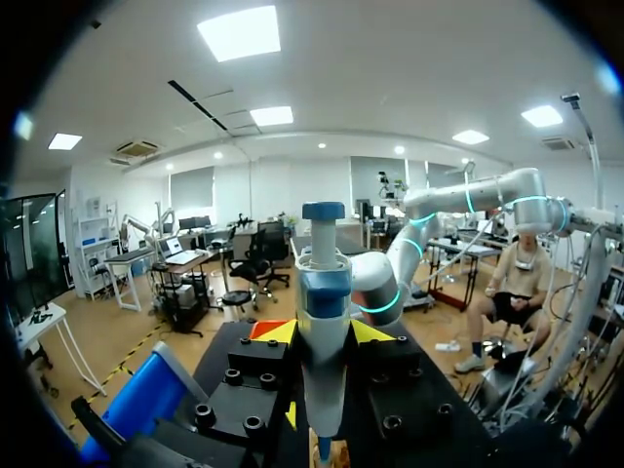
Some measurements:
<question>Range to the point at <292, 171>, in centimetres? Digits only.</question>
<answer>500.3</answer>
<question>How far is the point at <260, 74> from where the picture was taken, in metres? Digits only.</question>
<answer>1.527</answer>
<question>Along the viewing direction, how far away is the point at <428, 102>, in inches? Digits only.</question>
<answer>80.9</answer>
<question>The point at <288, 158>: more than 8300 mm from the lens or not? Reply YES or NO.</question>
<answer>NO</answer>
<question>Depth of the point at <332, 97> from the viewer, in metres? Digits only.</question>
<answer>2.183</answer>
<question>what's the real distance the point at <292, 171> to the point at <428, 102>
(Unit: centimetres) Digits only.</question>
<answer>367.1</answer>
